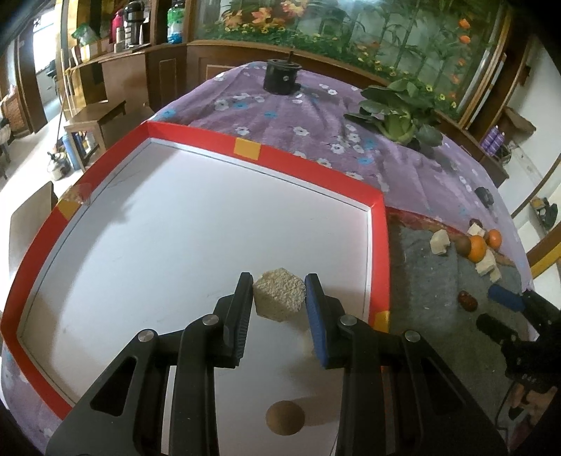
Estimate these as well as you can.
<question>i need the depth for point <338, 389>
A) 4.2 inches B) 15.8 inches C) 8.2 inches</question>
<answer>A</answer>
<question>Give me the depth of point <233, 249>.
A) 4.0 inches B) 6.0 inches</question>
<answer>B</answer>
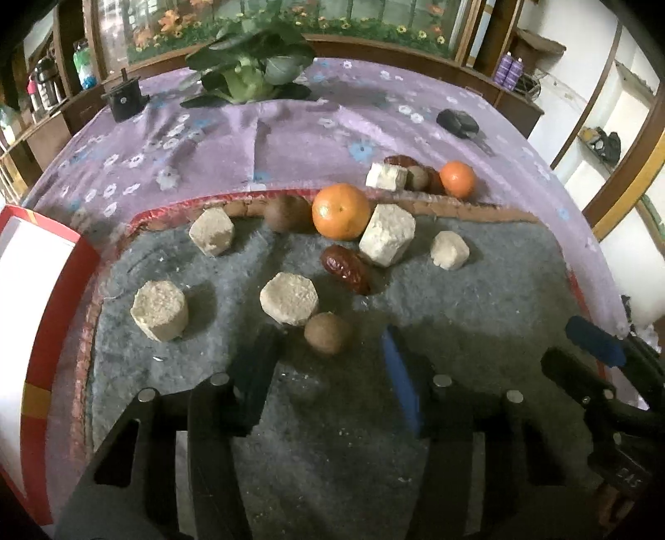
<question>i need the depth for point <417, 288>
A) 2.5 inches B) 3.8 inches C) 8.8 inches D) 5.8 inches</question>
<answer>D</answer>
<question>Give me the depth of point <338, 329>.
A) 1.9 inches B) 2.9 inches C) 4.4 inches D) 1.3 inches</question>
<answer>C</answer>
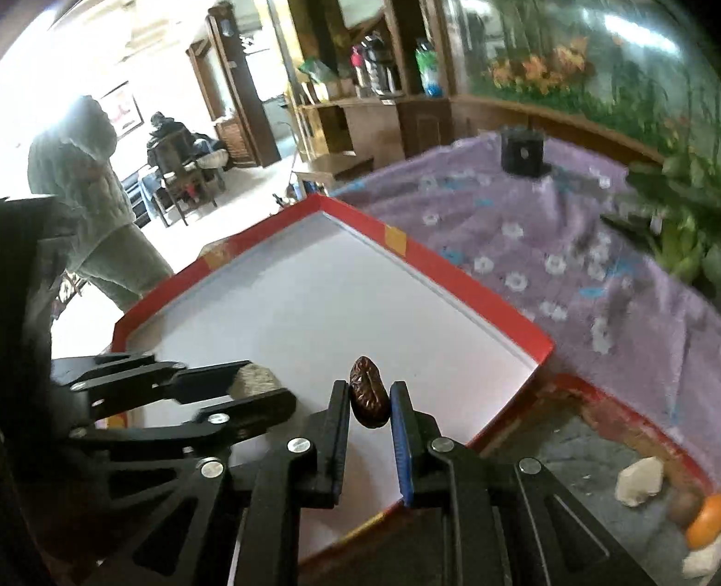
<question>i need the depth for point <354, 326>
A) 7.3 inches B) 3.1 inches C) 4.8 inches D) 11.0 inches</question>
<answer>A</answer>
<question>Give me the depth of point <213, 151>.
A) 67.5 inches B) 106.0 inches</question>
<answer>B</answer>
